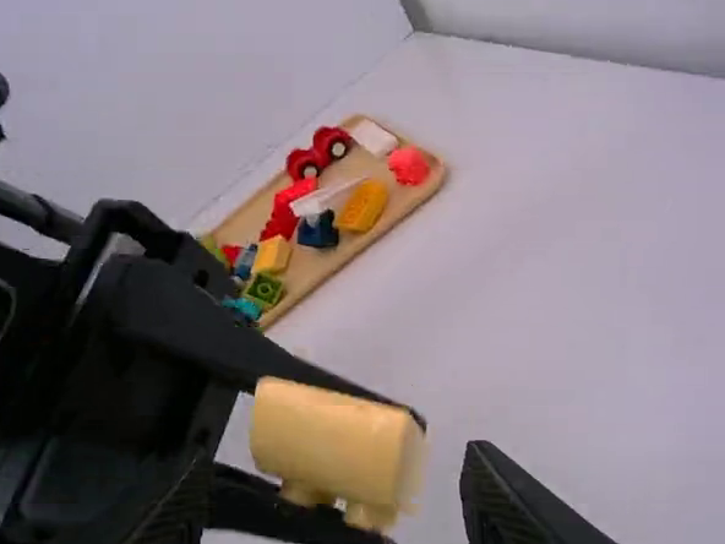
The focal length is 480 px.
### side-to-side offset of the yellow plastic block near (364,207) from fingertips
It comes to 28 mm right.

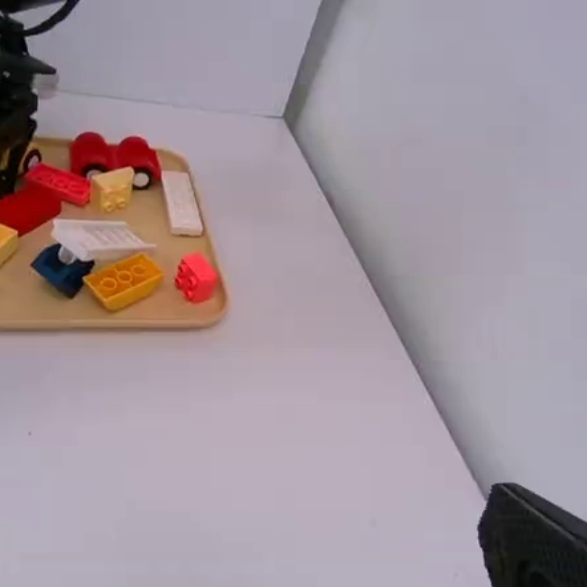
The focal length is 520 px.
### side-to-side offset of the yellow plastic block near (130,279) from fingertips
It comes to 91 mm left.

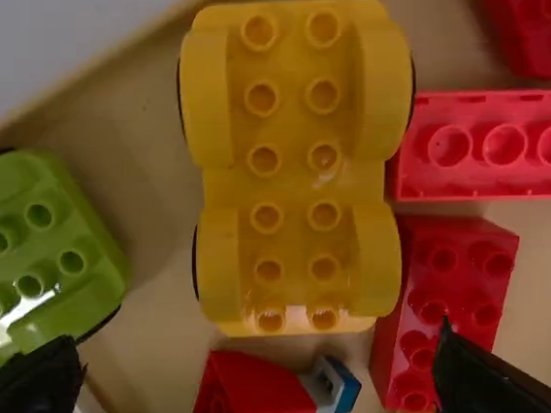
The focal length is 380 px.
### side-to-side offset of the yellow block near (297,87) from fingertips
It comes to 11 mm right.

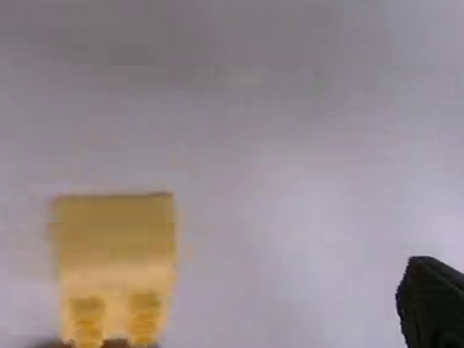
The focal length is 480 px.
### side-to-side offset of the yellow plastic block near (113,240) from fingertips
It comes to 16 mm left.

